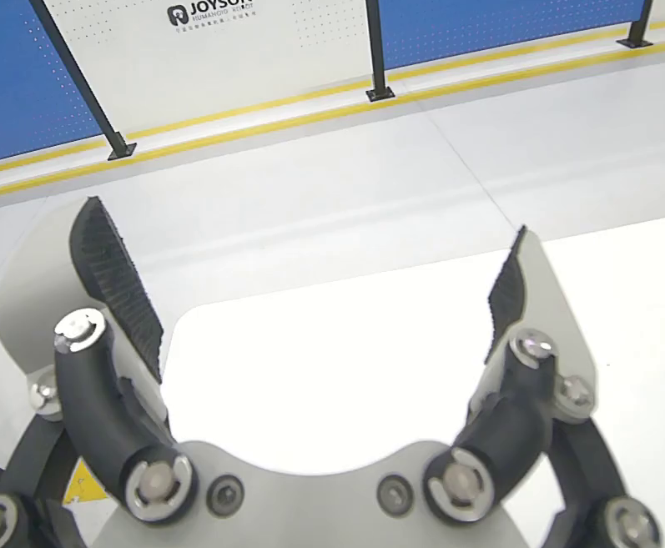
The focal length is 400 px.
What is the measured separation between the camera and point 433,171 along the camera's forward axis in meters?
1.547

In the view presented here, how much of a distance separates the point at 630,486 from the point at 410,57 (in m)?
2.064

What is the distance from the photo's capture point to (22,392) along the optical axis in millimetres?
1208

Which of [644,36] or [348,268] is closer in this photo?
[348,268]

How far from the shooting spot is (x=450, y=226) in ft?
4.444

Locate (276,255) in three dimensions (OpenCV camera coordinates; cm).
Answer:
(-19.8, -6.5, 141.4)

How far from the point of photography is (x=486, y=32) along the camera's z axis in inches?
73.76

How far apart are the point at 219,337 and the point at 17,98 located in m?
2.173

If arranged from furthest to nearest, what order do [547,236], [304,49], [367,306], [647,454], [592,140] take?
[304,49]
[592,140]
[547,236]
[367,306]
[647,454]

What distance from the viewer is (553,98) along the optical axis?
172.3 centimetres

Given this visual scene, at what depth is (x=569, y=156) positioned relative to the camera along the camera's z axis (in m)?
1.471

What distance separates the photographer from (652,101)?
1603mm

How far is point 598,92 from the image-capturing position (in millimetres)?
1696

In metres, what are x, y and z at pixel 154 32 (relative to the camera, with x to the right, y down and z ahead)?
(-0.827, -1.113, 1.672)

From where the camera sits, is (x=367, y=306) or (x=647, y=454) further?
(x=367, y=306)

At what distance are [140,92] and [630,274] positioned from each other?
214.7 centimetres

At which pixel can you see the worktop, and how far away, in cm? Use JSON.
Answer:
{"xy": [653, 354], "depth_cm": 36.5}

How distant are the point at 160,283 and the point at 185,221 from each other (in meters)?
0.307
